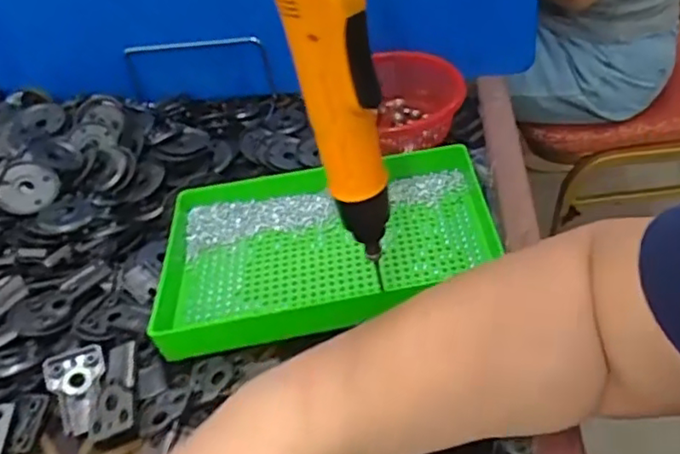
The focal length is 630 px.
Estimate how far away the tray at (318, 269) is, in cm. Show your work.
Endpoints: (150, 316), (504, 246)
Actual span: about 28.3 cm
Span in pixels = sqrt((504 - 150)^2 + (316 - 246)^2) = 361 px
Distance from the camera = focal length * actual span / span in pixels = 630 * 28.3 / 361 = 49.4 cm
